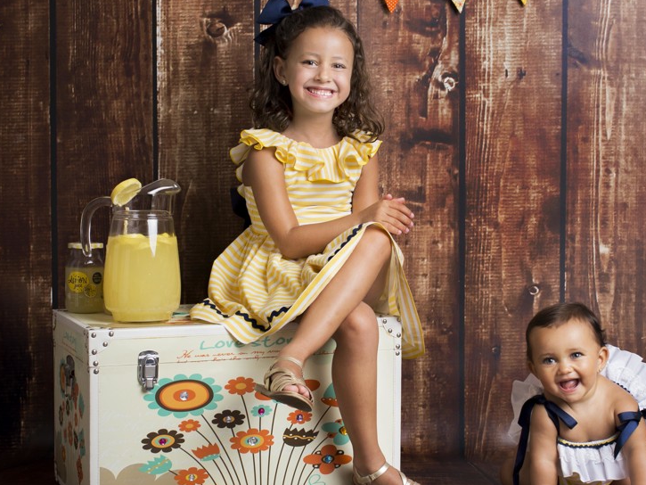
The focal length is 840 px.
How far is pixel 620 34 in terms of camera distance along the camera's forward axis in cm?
193

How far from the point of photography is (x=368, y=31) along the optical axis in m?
1.95

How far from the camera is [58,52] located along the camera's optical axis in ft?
6.49

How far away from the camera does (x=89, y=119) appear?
6.51 feet

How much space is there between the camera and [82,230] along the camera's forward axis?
1.71m

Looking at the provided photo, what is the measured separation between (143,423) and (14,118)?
86cm

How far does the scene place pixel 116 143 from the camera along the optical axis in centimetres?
198

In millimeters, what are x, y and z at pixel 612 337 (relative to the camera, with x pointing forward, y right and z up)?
(1968, 682, -224)

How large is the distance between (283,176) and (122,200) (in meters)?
0.34

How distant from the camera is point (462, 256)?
77.8 inches

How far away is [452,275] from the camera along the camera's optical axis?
6.49 feet

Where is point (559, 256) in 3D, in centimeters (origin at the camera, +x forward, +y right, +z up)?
(197, 56, -3)

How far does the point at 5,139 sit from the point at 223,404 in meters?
0.88

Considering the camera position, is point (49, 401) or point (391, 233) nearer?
point (391, 233)

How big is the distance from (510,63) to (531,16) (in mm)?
120

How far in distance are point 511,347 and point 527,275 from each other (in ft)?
0.56

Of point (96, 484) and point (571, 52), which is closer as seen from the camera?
point (96, 484)

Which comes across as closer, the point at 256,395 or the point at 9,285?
the point at 256,395

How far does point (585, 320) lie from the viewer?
5.19ft

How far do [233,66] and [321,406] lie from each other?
0.83m

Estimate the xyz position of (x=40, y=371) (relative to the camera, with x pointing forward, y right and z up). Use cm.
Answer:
(202, -66, -30)
